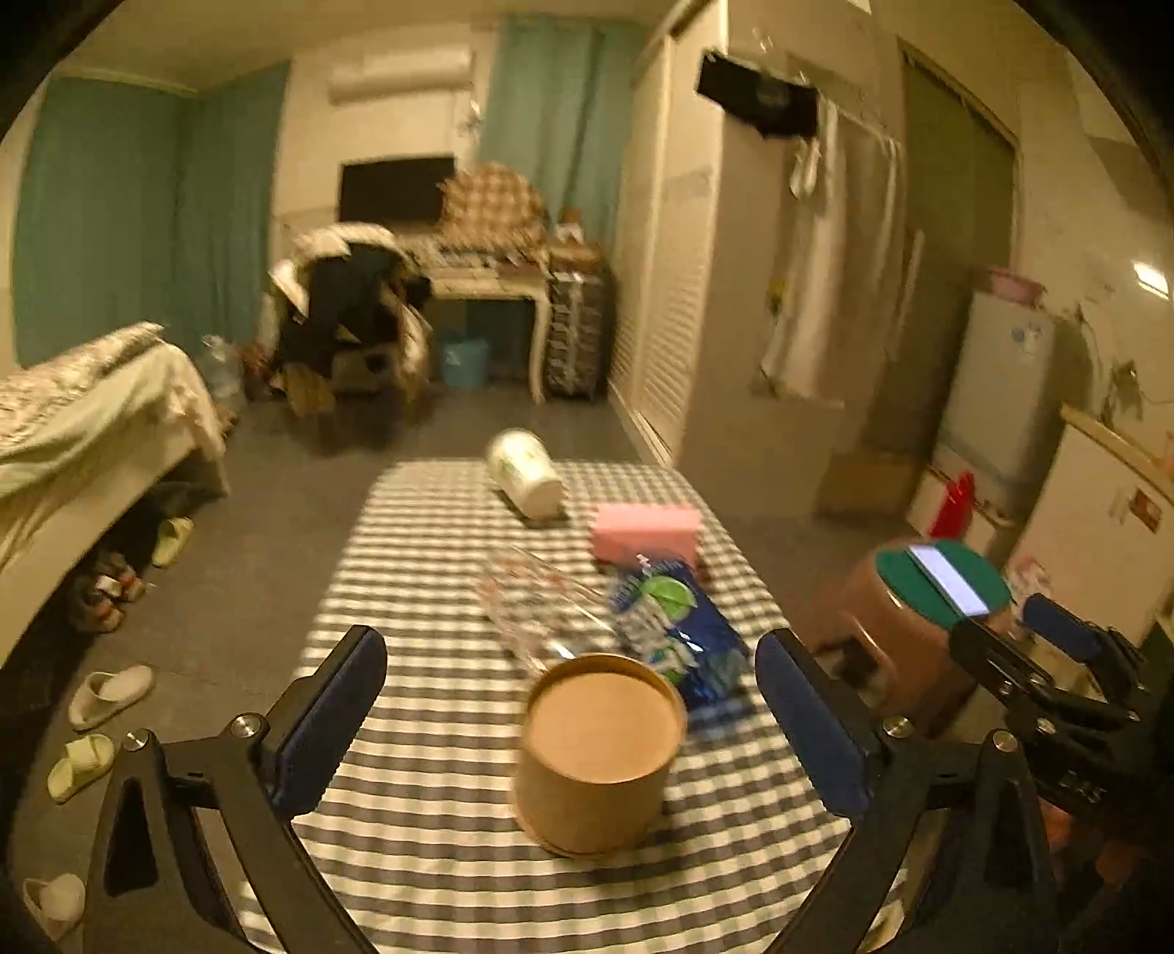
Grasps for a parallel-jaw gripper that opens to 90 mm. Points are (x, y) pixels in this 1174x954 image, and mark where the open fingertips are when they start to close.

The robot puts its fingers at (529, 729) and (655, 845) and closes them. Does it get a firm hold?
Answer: No

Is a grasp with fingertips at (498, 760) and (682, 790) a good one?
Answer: Yes

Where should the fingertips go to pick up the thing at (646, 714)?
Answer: [[503, 732], [685, 771]]

